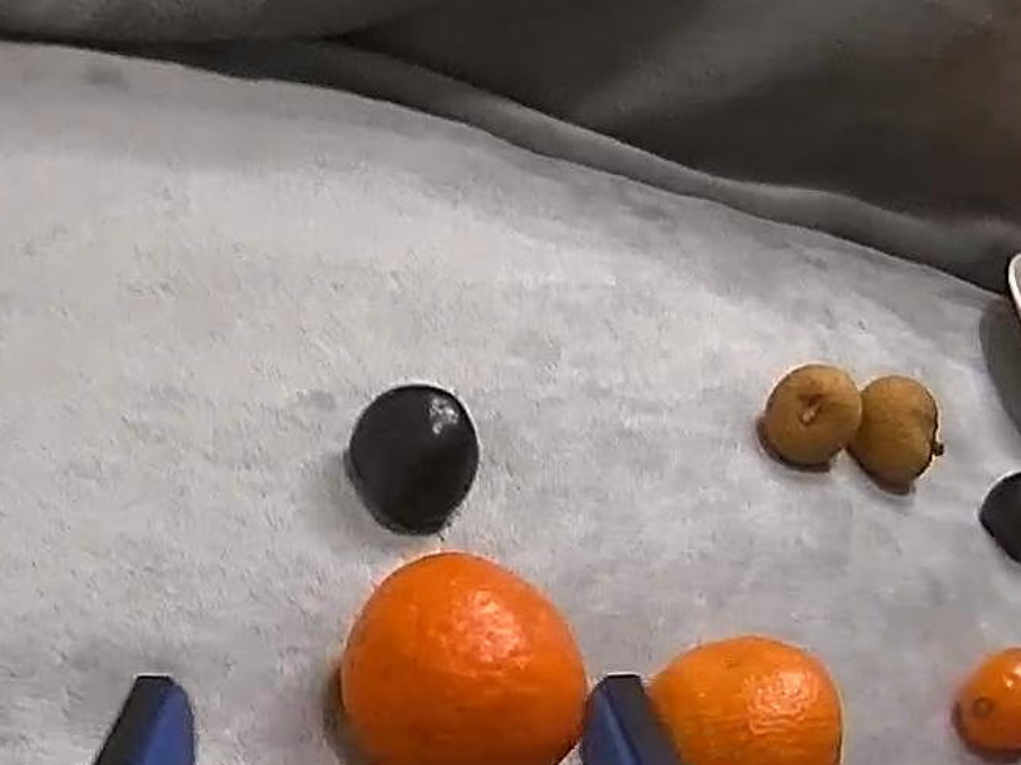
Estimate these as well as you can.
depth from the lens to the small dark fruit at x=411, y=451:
18.5 cm
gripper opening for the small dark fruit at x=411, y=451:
2.6 cm
